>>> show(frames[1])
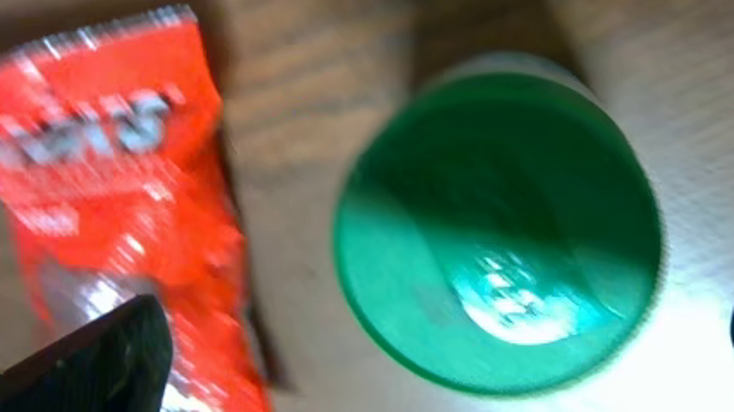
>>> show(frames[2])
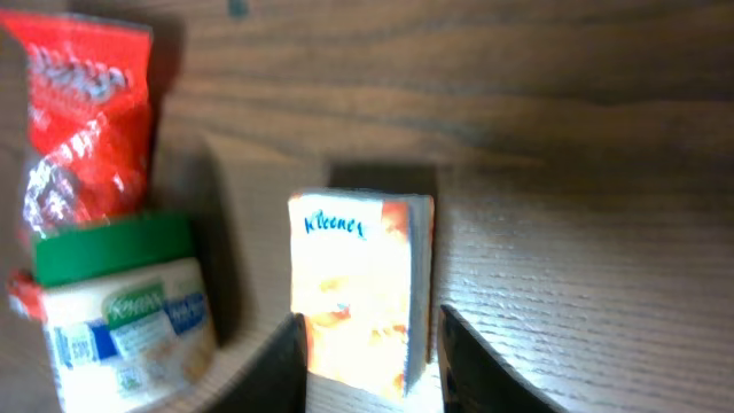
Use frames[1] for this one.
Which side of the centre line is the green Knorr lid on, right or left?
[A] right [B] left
A
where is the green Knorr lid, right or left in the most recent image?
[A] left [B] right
A
